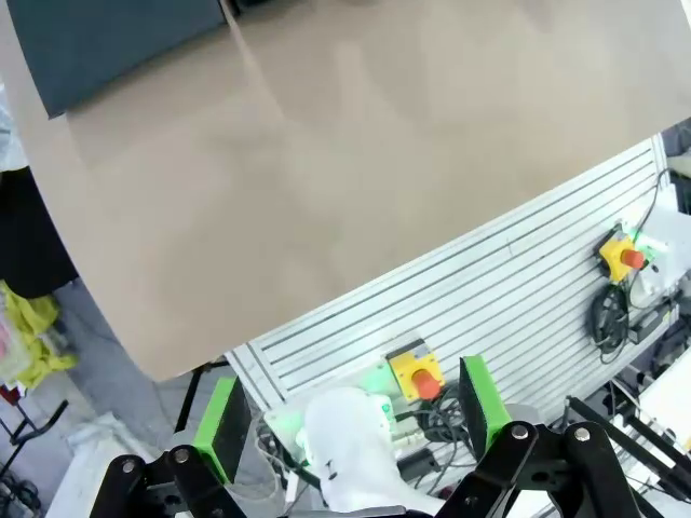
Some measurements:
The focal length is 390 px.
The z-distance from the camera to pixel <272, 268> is 0.458 m.
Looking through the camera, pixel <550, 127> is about 0.481 m away.
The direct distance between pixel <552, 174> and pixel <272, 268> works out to 0.407 m.
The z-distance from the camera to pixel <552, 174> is 0.500 m.
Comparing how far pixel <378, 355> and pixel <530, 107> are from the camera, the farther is pixel <378, 355>.
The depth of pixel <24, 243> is 0.780 m.
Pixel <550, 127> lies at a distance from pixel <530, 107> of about 0.044 m.
